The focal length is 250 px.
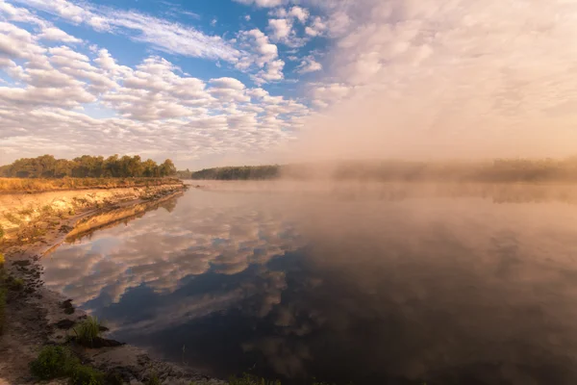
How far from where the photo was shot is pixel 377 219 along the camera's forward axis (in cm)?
4547

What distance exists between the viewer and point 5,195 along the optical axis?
41.2 meters

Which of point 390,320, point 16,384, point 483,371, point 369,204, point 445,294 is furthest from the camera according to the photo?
point 369,204

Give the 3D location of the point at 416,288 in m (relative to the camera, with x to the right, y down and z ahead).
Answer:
(9.77, 7.28, 19.27)

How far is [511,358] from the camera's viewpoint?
40.2 ft

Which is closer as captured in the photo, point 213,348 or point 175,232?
point 213,348

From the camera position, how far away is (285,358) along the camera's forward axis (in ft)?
40.2

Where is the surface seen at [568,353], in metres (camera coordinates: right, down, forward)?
(13.98, 8.03, 12.62)

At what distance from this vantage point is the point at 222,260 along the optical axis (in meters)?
26.3

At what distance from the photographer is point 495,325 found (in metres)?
14.8

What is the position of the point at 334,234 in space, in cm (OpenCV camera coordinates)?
(643, 589, 3562)

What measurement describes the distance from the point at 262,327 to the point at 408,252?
63.4 ft

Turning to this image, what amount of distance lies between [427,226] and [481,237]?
729 centimetres

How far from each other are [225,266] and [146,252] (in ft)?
35.7

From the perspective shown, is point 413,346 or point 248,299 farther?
point 248,299

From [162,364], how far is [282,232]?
26595 mm

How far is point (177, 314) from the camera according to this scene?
16156 mm

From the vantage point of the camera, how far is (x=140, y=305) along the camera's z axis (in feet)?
56.5

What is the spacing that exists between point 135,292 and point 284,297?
37.3ft

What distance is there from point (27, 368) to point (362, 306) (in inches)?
650

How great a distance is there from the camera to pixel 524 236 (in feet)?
111

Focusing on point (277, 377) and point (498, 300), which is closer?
point (277, 377)

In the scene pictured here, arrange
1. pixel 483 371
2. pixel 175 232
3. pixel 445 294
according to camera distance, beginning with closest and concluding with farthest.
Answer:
pixel 483 371
pixel 445 294
pixel 175 232
